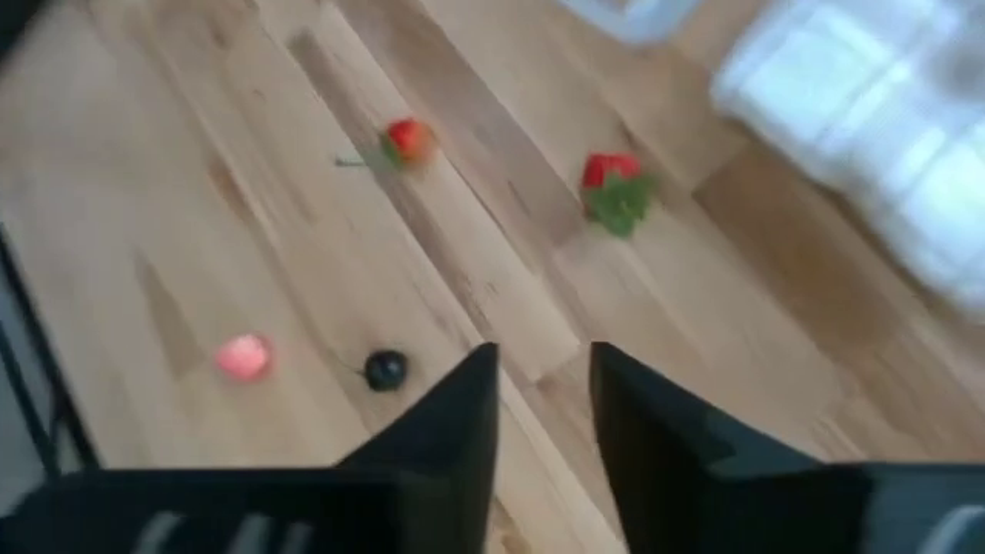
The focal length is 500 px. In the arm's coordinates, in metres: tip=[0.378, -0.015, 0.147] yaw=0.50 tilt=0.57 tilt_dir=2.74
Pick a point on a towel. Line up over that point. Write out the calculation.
Towel: at (878, 106)
Where the gripper would land: (641, 338)
Gap right in the image: about 0.096 m
Gap up in the image: about 0.092 m
Image right, in the arm's axes = (cos(yaw), sin(yaw)) = (cos(0.50), sin(0.50)) = (0.878, 0.479)
Image up, in the arm's axes = (-sin(yaw), cos(yaw)) = (-0.479, 0.878)
Move = gap right * image right + gap up * image up = 0.096 * (0.878, 0.479) + 0.092 * (-0.479, 0.878) = (0.040, 0.127) m
Target = tip + move = (0.378, -0.015) + (0.040, 0.127) = (0.418, 0.112) m
Length of the move = sqrt(0.040^2 + 0.127^2) = 0.133 m
Lined up before the move (within 0.02 m)? 0.133 >= 0.02, so no
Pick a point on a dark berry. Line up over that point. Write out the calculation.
Dark berry: at (385, 370)
Where the gripper would land: (641, 338)
Gap right in the image: about -0.137 m
Gap up in the image: about -0.019 m
Image right, in the arm's axes = (cos(yaw), sin(yaw)) = (cos(0.50), sin(0.50)) = (0.878, 0.479)
Image up, in the arm's axes = (-sin(yaw), cos(yaw)) = (-0.479, 0.878)
Move = gap right * image right + gap up * image up = -0.137 * (0.878, 0.479) + (-0.019) * (-0.479, 0.878) = (-0.111, -0.082) m
Target = tip + move = (0.378, -0.015) + (-0.111, -0.082) = (0.267, -0.097) m
Length of the move = sqrt((-0.111)^2 + (-0.082)^2) = 0.138 m
Lined up before the move (within 0.02 m)? 0.138 >= 0.02, so no
